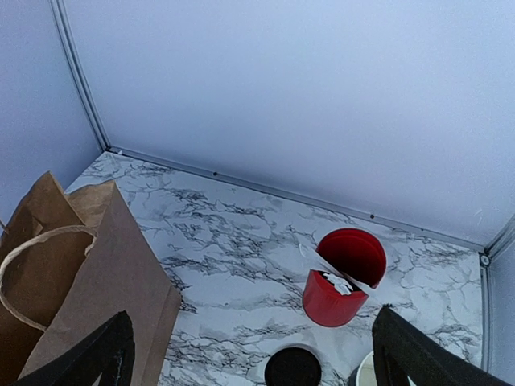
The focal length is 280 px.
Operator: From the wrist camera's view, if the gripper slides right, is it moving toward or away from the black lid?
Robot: toward
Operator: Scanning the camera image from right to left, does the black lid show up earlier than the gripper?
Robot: yes
